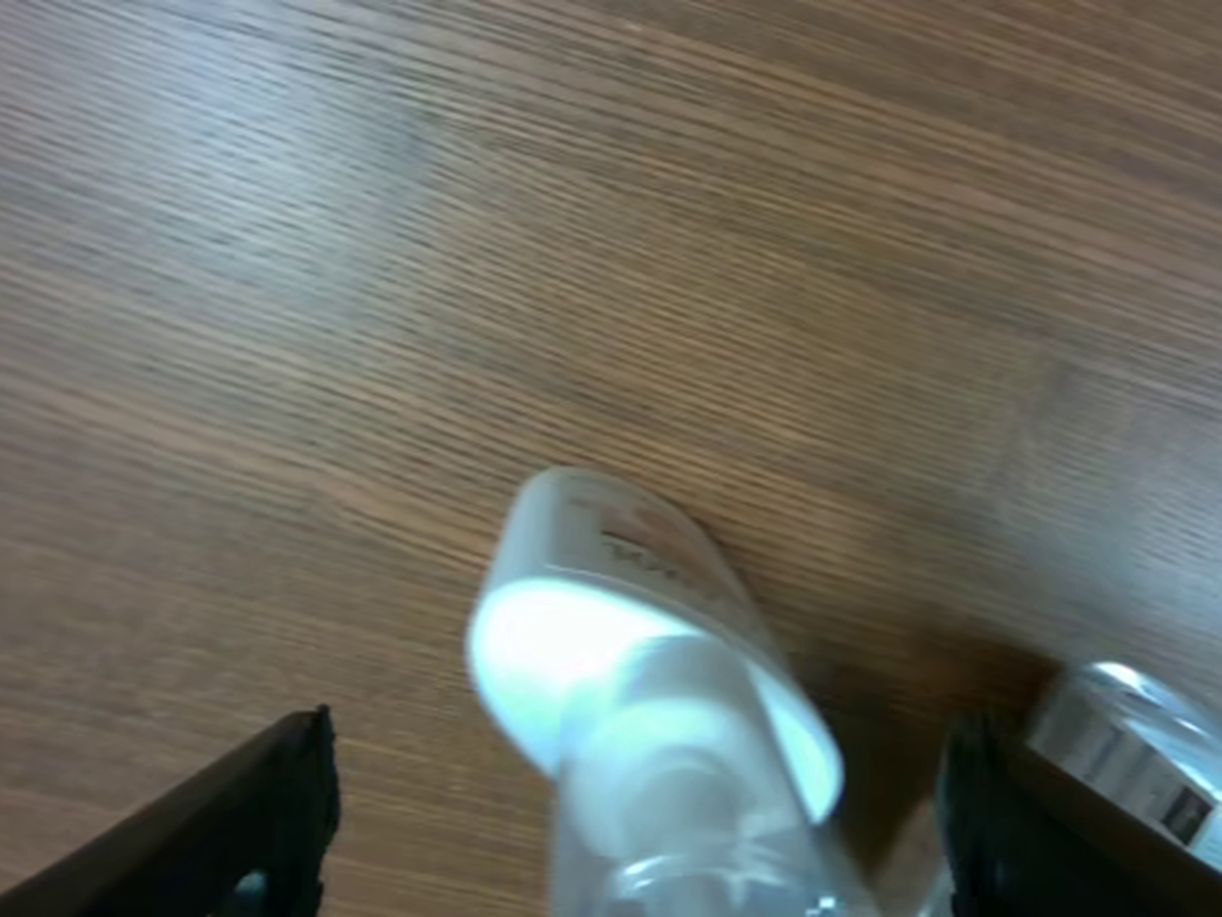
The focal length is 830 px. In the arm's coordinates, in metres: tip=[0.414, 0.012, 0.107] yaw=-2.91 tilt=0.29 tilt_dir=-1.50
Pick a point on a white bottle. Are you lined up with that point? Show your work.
White bottle: pixel (586, 576)
Where the gripper would land: (632, 691)
Error right in the image ≈ -0.006 m
Error up in the image ≈ 0.013 m
Image right, in the arm's axes = (cos(yaw), sin(yaw)) = (cos(-2.91), sin(-2.91)) = (-0.973, -0.230)
Image up, in the arm's axes = (-sin(yaw), cos(yaw)) = (0.230, -0.973)
Move = error right · image right + error up · image up = -0.006 · (-0.973, -0.230) + 0.013 · (0.230, -0.973) = (0.009, -0.011) m
Target = tip + move = (0.414, 0.012) + (0.009, -0.011) = (0.423, 0.001) m
Length of the move = √(0.009² + (-0.011)²) = 0.014 m
Lined up (within 0.02 m)? 0.014 < 0.02, so yes
